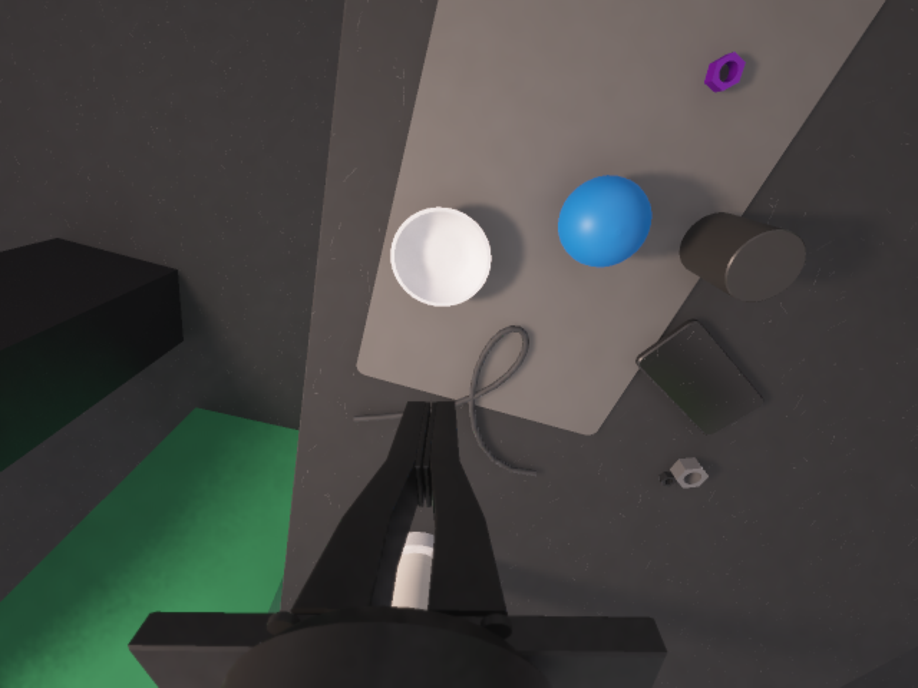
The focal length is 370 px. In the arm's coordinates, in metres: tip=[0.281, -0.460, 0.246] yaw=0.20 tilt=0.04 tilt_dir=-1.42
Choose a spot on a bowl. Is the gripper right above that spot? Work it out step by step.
Bowl: pixel (441, 257)
Spot straight below the gripper: (453, 251)
Gap right in the picture ~ -0.010 m
Gap up in the picture ~ -0.005 m
Picture right, in the arm's axes = (cos(yaw), sin(yaw)) = (cos(0.20), sin(0.20)) = (0.980, 0.199)
Picture up, in the arm's axes = (-sin(yaw), cos(yaw)) = (-0.199, 0.980)
Move = gap right * picture right + gap up * picture up = -0.010 * (0.980, 0.199) + (-0.005) * (-0.199, 0.980) = (-0.009, -0.007) m
Goal = tip + move = (0.281, -0.460) + (-0.009, -0.007) = (0.272, -0.467) m
Distance to move = sqrt((-0.009)**2 + (-0.007)**2) = 0.011 m
Lined up (within 0.02 m)? 0.011 < 0.02, so yes
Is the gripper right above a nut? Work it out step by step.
Nut: pixel (733, 72)
Spot straight below the gripper: (453, 251)
Gap right in the picture ~ 0.201 m
Gap up in the picture ~ 0.124 m
Picture right, in the arm's axes = (cos(yaw), sin(yaw)) = (cos(0.20), sin(0.20)) = (0.980, 0.199)
Picture up, in the arm's axes = (-sin(yaw), cos(yaw)) = (-0.199, 0.980)
Move = gap right * picture right + gap up * picture up = 0.201 * (0.980, 0.199) + 0.124 * (-0.199, 0.980) = (0.172, 0.162) m
Goal = tip + move = (0.281, -0.460) + (0.172, 0.162) = (0.453, -0.298) m
Distance to move = sqrt(0.172**2 + 0.162**2) = 0.236 m
Lined up (within 0.02 m)? 0.236 >= 0.02, so no
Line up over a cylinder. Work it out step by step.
Cylinder: pixel (743, 255)
Spot straight below the gripper: (453, 251)
Gap right in the picture ~ 0.206 m
Gap up in the picture ~ 0.011 m
Picture right, in the arm's axes = (cos(yaw), sin(yaw)) = (cos(0.20), sin(0.20)) = (0.980, 0.199)
Picture up, in the arm's axes = (-sin(yaw), cos(yaw)) = (-0.199, 0.980)
Move = gap right * picture right + gap up * picture up = 0.206 * (0.980, 0.199) + 0.011 * (-0.199, 0.980) = (0.200, 0.052) m
Goal = tip + move = (0.281, -0.460) + (0.200, 0.052) = (0.481, -0.408) m
Distance to move = sqrt(0.200**2 + 0.052**2) = 0.207 m
Lined up before the move (within 0.02 m)? 0.207 >= 0.02, so no
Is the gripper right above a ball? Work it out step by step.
Ball: pixel (604, 221)
Spot straight below the gripper: (453, 251)
Gap right in the picture ~ 0.107 m
Gap up in the picture ~ 0.035 m
Picture right, in the arm's axes = (cos(yaw), sin(yaw)) = (cos(0.20), sin(0.20)) = (0.980, 0.199)
Picture up, in the arm's axes = (-sin(yaw), cos(yaw)) = (-0.199, 0.980)
Move = gap right * picture right + gap up * picture up = 0.107 * (0.980, 0.199) + 0.035 * (-0.199, 0.980) = (0.098, 0.056) m
Goal = tip + move = (0.281, -0.460) + (0.098, 0.056) = (0.379, -0.404) m
Distance to move = sqrt(0.098**2 + 0.056**2) = 0.113 m
Lined up (within 0.02 m)? 0.113 >= 0.02, so no
